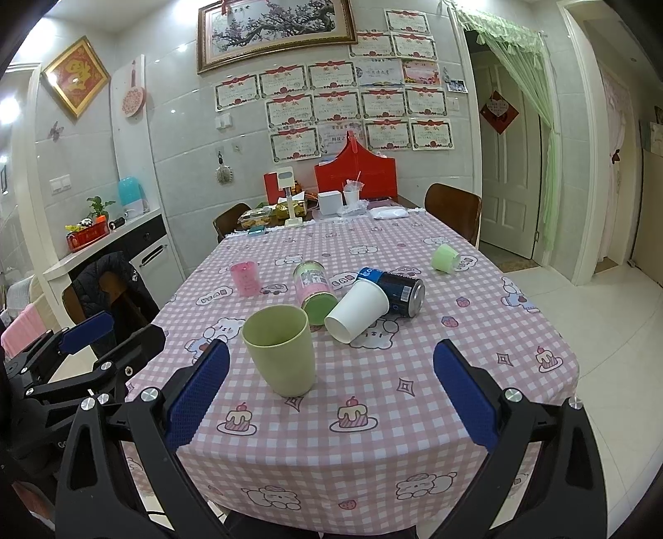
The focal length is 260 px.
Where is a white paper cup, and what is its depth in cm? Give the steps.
Pixel: (364, 304)
Edge pixels: (332, 335), (380, 287)
Apparent span = √((380 − 332)² + (335 − 287)²) = 68 px
Actual span ≈ 10.5 cm
Depth = focal length × actual span ÷ apparent span = 260 × 10.5 ÷ 68 = 40.1 cm
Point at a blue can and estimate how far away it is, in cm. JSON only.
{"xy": [406, 292], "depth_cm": 39.2}
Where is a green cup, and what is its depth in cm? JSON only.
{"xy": [277, 336], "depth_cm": 32.6}
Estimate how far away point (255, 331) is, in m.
0.302
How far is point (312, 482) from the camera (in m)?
0.220
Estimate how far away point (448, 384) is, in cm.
9.1
